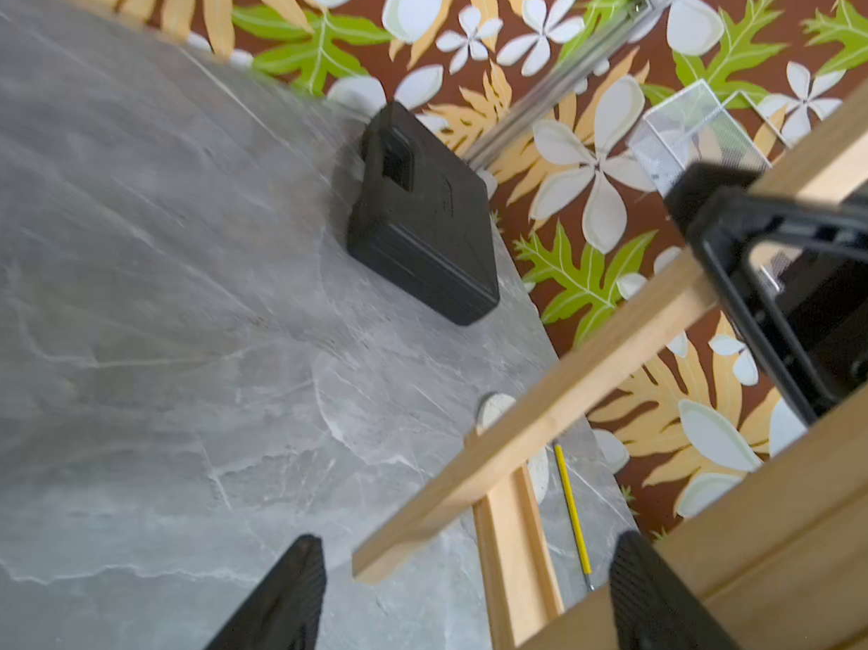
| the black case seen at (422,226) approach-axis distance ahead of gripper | 16.6 inches |
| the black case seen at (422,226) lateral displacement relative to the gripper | 1.9 inches to the left |
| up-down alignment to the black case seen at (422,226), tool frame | 3.2 inches down |
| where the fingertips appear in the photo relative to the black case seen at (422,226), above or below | below |
